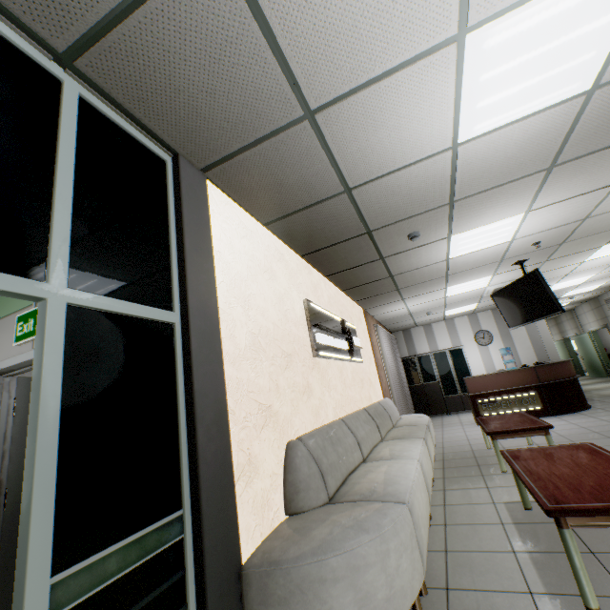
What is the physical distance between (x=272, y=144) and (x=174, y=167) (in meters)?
0.75

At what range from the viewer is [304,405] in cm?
315

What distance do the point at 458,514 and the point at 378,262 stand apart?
11.2ft

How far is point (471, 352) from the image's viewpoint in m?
11.1

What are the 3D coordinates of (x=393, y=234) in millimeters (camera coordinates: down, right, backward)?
(-949, 1195, -4133)

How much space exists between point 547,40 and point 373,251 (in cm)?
278

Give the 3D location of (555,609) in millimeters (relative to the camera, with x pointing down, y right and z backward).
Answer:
(1778, 1461, -1781)

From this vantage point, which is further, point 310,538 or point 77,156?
point 310,538

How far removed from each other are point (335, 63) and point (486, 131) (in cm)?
155

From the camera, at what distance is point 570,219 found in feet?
15.3

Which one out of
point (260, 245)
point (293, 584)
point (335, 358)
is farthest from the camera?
point (335, 358)

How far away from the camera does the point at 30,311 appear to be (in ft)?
8.71

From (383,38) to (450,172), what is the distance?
164cm

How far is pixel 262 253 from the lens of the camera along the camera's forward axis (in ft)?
10.5

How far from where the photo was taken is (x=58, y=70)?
162 cm

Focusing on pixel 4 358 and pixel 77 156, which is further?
pixel 4 358

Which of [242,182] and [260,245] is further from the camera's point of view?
[260,245]

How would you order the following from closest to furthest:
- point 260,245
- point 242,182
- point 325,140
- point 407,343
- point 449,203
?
point 325,140 → point 242,182 → point 260,245 → point 449,203 → point 407,343

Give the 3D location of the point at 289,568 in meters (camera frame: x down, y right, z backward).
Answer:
(1.42, -0.08, -1.64)

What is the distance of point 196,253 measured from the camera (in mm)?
2150

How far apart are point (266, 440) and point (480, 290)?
761cm

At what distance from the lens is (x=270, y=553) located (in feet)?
5.72

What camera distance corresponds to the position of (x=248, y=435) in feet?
7.14
